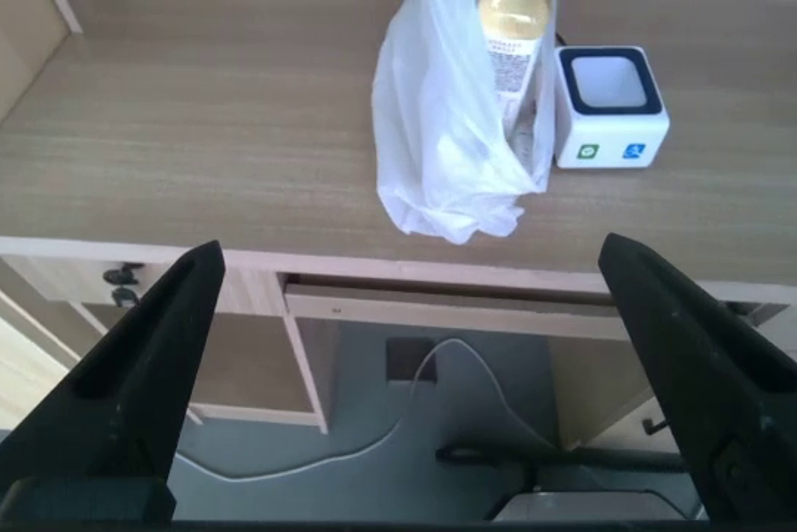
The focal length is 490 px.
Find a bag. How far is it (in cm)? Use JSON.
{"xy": [455, 178], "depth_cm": 35.6}
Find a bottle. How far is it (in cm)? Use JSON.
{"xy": [509, 43], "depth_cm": 39.0}
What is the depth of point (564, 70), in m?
0.46
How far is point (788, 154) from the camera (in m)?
0.49
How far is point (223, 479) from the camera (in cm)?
96.4
